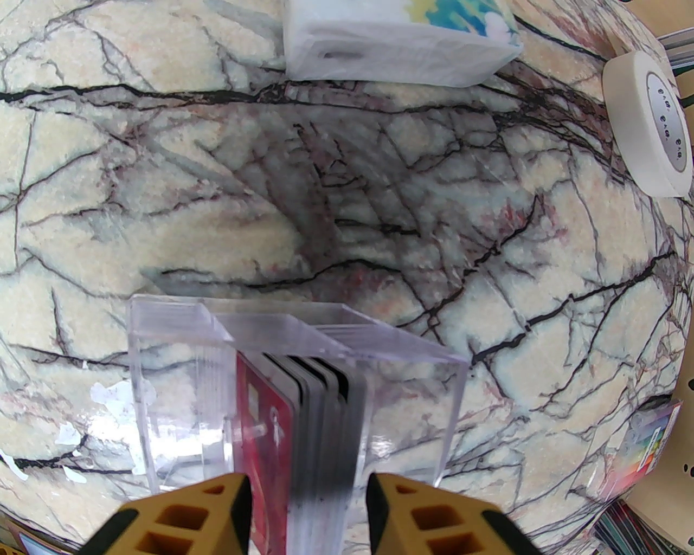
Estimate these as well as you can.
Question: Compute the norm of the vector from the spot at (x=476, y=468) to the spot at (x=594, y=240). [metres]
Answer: 0.157

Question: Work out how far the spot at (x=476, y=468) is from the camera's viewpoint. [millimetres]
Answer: 178

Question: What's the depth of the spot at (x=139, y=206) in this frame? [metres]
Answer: 0.138

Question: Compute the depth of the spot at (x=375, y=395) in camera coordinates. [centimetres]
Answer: 16.2

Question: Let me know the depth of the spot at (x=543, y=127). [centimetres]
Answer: 15.8

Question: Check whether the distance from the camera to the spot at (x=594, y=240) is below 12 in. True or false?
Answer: true

